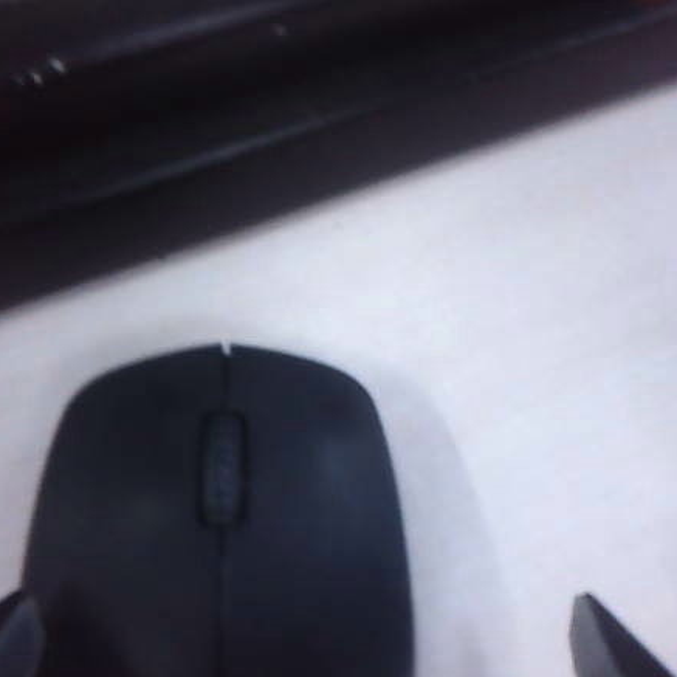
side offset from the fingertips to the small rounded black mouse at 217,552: left: 1.2cm
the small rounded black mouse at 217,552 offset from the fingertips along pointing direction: 0.5cm
